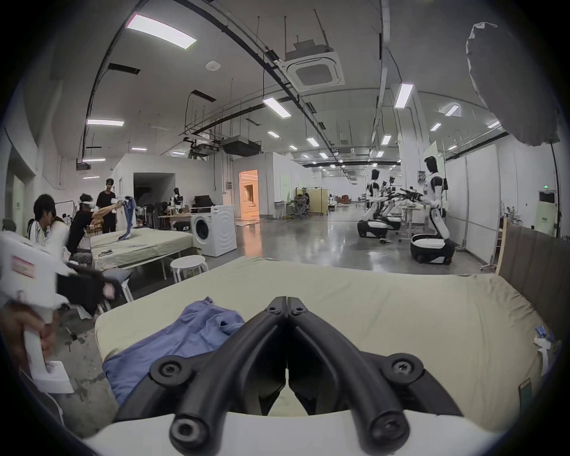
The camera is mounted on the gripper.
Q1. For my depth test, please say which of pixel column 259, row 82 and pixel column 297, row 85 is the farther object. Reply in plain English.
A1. Pixel column 259, row 82 is the more distant one.

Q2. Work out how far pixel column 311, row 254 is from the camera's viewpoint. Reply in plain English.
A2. Close to 2.86 meters.

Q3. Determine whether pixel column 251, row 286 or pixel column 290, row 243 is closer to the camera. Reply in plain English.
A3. Pixel column 251, row 286 is closer to the camera.

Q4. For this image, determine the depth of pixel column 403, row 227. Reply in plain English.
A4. About 4.14 meters.

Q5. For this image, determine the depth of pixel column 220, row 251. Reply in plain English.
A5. I'd estimate 2.73 meters.

